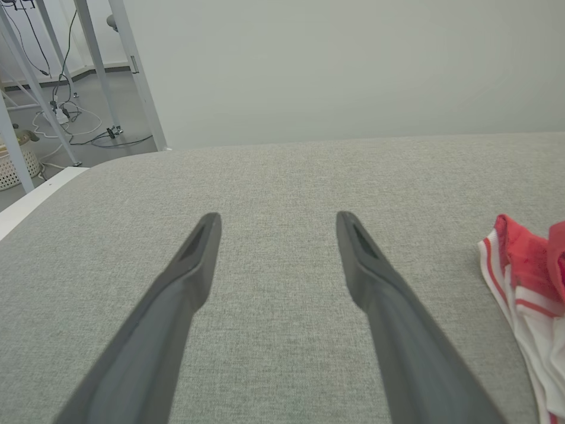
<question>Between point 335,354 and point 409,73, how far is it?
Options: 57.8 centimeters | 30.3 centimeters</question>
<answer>57.8 centimeters</answer>
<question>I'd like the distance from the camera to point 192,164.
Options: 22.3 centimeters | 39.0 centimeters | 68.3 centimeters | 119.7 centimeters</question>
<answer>39.0 centimeters</answer>
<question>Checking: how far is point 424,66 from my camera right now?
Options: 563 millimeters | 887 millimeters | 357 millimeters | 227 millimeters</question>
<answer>563 millimeters</answer>
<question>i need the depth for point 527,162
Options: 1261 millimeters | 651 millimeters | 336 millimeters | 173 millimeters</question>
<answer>336 millimeters</answer>
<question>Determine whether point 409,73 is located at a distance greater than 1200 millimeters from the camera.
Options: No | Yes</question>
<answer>No</answer>
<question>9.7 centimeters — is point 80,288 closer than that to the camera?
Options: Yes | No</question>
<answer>No</answer>
